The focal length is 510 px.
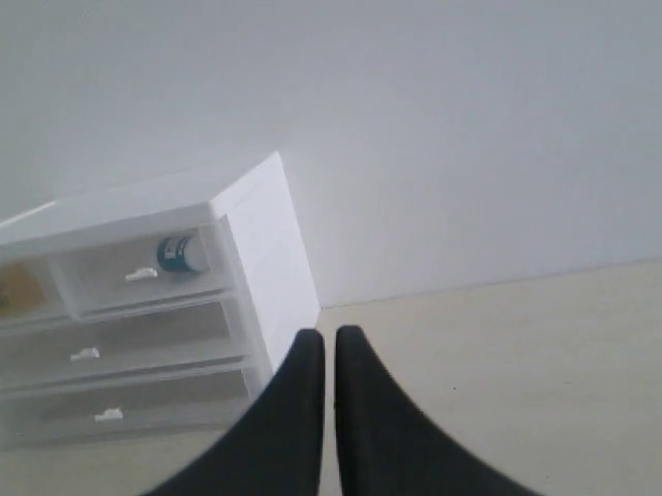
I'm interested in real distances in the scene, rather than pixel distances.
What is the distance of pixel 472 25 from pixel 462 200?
20.7cm

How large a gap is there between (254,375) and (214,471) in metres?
0.447

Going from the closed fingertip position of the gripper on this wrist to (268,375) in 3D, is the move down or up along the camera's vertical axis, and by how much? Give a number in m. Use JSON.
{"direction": "down", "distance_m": 0.112}

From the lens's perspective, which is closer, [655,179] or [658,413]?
[658,413]

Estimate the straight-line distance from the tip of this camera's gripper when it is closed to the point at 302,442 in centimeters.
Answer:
4.8

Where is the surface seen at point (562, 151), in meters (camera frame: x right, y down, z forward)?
(0.278, -0.090, 0.613)

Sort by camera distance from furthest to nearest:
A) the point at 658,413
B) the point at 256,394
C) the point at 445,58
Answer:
the point at 445,58
the point at 256,394
the point at 658,413

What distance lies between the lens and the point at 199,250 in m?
0.481

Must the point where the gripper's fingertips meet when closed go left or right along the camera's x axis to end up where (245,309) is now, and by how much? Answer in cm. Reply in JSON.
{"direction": "left", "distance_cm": 7.6}

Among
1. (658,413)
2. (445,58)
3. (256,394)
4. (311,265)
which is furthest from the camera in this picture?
(311,265)

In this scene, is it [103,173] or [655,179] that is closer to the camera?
[655,179]

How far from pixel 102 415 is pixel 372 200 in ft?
1.294

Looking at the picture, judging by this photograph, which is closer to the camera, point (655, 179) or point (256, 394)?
point (256, 394)

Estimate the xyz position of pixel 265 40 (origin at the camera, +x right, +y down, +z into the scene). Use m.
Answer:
(-0.077, -0.228, 0.626)

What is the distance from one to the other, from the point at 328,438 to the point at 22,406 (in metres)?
0.576

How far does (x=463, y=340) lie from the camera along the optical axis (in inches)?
22.34

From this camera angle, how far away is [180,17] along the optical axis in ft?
2.078

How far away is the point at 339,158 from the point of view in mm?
658

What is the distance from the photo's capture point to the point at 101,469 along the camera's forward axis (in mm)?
501

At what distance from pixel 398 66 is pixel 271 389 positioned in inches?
22.63

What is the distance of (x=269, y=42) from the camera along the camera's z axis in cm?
62.6

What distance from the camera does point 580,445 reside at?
1.290 ft

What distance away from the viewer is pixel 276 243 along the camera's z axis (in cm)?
58.3

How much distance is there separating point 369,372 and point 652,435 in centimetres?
39.7

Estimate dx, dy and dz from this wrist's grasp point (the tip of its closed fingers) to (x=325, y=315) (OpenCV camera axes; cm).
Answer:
(-0.4, 9.2, 58.8)

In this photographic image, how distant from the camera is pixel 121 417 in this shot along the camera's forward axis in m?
0.525

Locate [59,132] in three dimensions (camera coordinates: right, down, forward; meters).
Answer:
(-0.371, -0.130, 0.710)
